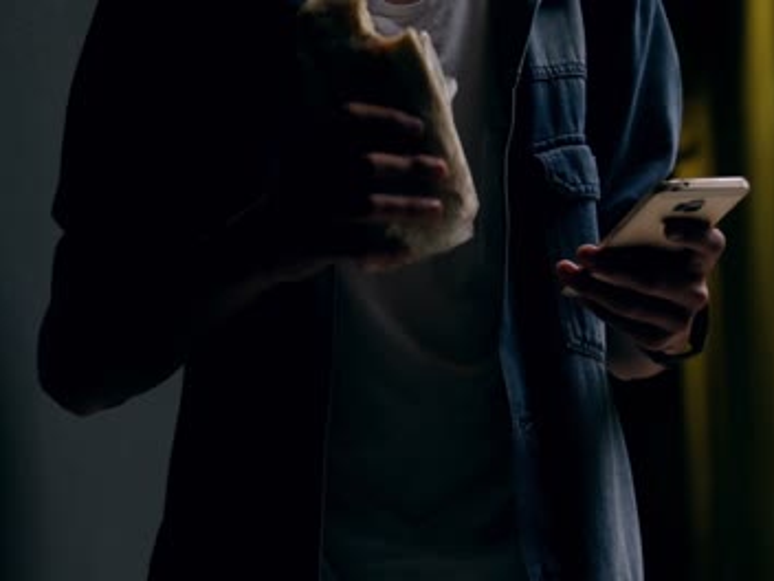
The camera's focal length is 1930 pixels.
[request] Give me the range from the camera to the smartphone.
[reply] About 1.28 meters
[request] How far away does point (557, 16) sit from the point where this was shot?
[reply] About 1.44 meters
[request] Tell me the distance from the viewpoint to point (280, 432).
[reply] About 1.33 meters
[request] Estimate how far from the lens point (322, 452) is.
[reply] About 1.32 meters
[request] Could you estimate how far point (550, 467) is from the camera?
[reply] About 1.36 meters
